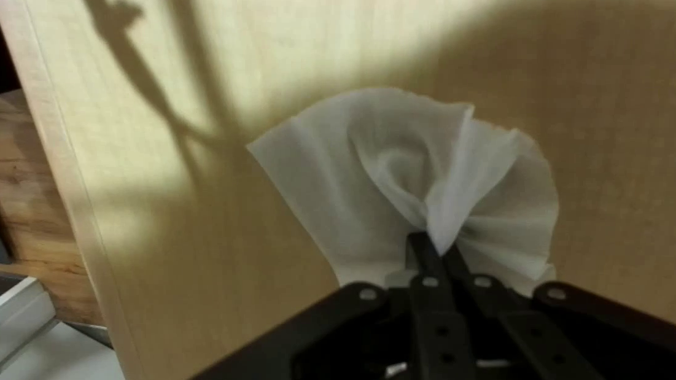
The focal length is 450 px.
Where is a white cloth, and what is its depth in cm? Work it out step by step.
Position in the image: (326, 185)
Endpoints: (273, 182), (557, 196)
Size in pixels = √((557 − 273)² + (196 − 182)²) = 284 px
Real size ≈ 10.1 cm
Depth = focal length × real size / size in pixels = 450 × 10.1 / 284 = 16.0 cm
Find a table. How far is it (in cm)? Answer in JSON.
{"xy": [202, 258], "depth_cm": 20.1}
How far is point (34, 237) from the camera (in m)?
1.289
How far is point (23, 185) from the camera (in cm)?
119.7
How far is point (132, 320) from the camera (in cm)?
23.4
